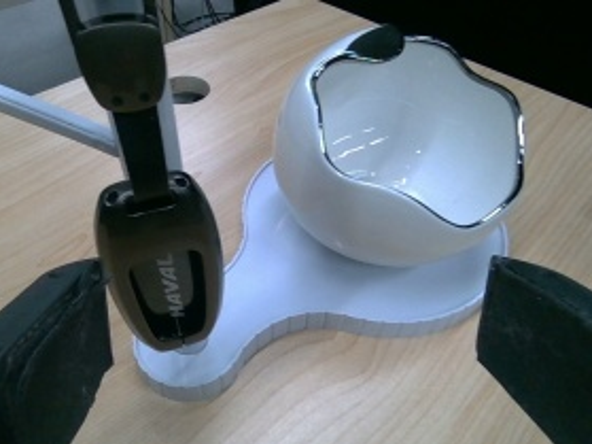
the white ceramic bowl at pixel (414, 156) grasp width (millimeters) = 118
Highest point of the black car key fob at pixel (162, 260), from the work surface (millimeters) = 131
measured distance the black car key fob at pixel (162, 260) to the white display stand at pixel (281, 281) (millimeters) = 123
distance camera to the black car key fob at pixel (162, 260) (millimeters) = 151
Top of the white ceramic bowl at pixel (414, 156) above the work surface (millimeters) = 116
